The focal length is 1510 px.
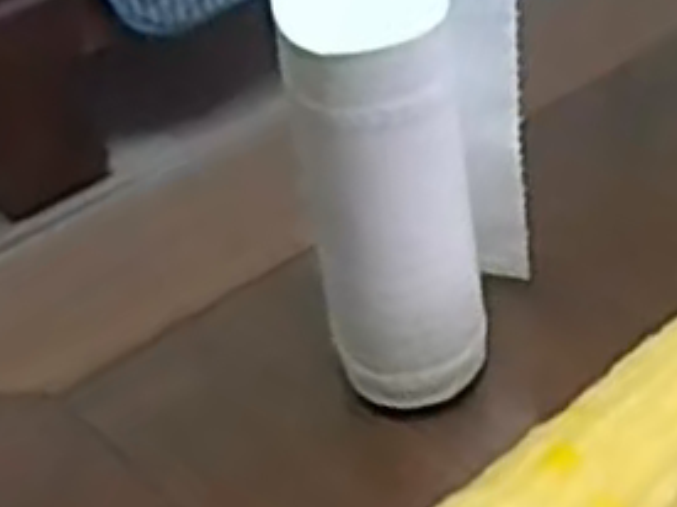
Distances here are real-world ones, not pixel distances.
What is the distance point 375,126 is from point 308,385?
12.8 centimetres

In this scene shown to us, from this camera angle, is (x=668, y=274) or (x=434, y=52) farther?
(x=668, y=274)

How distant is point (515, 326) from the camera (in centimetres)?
53.9

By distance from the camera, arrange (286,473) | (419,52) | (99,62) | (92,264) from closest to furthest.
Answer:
(419,52) < (286,473) < (92,264) < (99,62)

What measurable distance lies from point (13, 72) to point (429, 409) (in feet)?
3.075

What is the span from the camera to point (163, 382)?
0.552 metres

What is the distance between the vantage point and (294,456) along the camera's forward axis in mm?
512

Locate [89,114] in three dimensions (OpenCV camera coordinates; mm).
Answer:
(-226, -128, 1421)

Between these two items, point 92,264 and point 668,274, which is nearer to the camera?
point 668,274

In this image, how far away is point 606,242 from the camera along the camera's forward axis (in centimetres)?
55.5

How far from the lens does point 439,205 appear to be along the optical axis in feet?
1.541

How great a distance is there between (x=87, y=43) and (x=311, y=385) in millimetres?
912

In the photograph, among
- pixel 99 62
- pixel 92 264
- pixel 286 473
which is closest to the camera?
pixel 286 473

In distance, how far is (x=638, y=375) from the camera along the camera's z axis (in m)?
0.440

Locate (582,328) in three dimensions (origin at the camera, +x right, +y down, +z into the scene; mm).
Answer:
(87, 27, 535)

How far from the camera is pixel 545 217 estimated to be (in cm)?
56.0

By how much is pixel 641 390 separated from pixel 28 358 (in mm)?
237

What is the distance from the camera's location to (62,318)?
1.896 feet

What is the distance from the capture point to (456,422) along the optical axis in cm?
51.5

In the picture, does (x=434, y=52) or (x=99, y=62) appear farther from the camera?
(x=99, y=62)

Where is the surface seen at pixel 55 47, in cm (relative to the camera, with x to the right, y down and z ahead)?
(-25.0, -18.3, 138.0)

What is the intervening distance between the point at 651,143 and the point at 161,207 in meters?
0.200

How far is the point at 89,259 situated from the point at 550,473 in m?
0.259
